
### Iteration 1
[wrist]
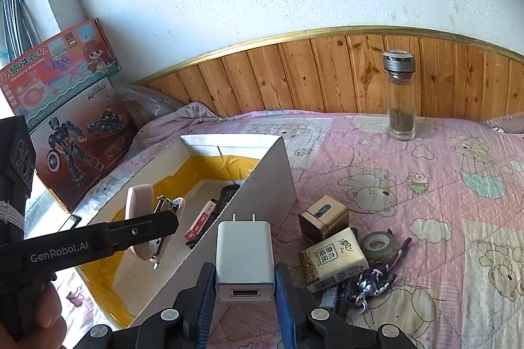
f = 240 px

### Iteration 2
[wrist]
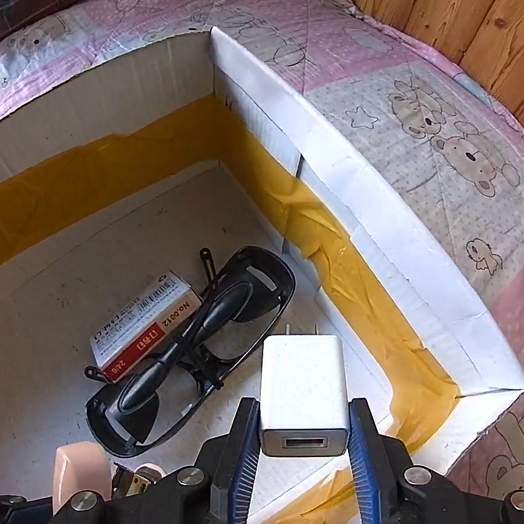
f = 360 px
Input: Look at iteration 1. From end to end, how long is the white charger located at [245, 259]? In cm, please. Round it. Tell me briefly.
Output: About 5 cm.
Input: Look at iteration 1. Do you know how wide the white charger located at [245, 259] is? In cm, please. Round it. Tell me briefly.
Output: Probably around 3 cm.
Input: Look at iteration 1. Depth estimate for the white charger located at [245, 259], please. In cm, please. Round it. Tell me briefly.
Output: Approximately 12 cm.
